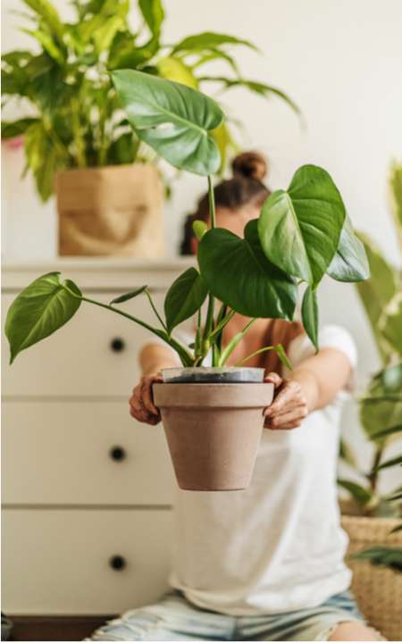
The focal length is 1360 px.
1. How much larger is the depth of the woman @ (282, 503) than that of the potted plant @ (220, 280), in feet? Answer in a sentence.
The front-to-back separation from the potted plant @ (220, 280) back to the woman @ (282, 503) is 2.2 feet.
2. Now find how far the woman @ (282, 503) is from the surface at (15, 450). (in feet) Answer in a sentence.
distance from the surface at (15, 450) to the woman @ (282, 503) is roughly 2.1 feet
3. Would you say the white t-shirt sits under 3.2 feet away from the camera?
No
